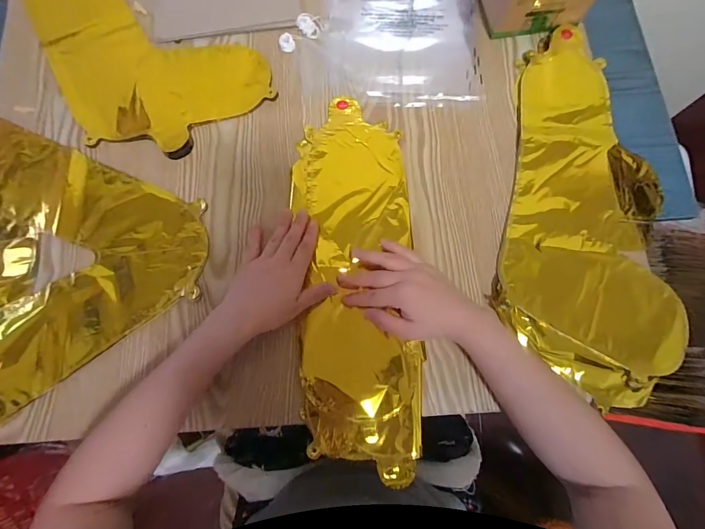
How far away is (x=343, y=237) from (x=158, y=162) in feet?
0.83

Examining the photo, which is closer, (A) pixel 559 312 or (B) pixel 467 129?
(A) pixel 559 312

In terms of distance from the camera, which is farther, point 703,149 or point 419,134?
point 703,149

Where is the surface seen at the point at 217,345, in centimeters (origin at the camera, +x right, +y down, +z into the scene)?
(-13.4, 8.1, 36.9)

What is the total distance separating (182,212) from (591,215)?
0.50 meters

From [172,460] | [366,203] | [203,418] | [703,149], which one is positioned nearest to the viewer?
[203,418]

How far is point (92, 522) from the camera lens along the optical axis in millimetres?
285

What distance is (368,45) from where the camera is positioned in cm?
50.1

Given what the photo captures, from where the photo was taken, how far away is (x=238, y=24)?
52.1 centimetres

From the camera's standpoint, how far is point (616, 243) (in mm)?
445

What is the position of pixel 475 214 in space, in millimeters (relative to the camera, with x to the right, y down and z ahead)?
(150, -61, 452)

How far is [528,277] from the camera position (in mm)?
428

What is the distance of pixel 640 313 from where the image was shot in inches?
16.57

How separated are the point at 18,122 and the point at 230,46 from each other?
0.29 metres

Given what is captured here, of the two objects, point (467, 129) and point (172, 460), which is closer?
point (467, 129)

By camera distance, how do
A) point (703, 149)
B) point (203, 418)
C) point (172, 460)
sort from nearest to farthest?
point (203, 418) → point (172, 460) → point (703, 149)

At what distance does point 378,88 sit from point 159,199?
0.31m

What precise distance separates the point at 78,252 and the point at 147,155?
0.463 ft

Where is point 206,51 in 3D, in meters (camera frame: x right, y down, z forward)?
(-0.199, -0.290, 0.506)

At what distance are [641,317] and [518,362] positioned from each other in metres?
0.16

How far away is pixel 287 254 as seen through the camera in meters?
0.41

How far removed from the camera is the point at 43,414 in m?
0.39

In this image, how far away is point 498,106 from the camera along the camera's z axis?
0.49 metres
